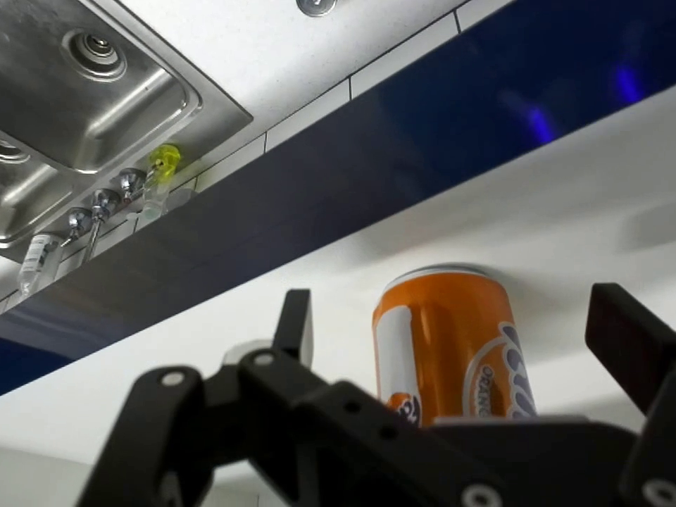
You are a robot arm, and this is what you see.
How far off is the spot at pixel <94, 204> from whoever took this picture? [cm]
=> 113.5
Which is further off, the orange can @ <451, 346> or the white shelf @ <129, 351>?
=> white shelf
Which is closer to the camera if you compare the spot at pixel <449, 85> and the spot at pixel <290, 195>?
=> spot at pixel <449, 85>
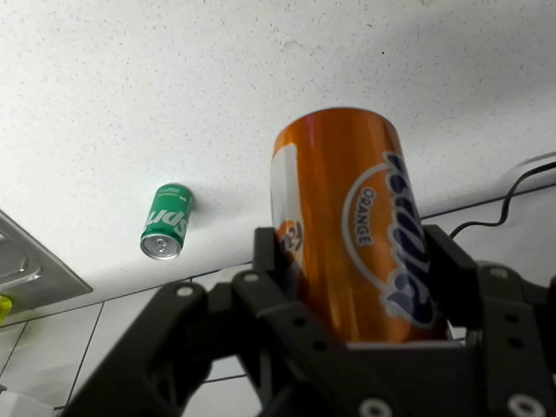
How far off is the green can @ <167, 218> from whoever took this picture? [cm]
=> 55.2
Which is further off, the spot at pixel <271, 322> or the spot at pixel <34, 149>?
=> spot at pixel <34, 149>
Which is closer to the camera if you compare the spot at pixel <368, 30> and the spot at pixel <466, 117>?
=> spot at pixel <368, 30>
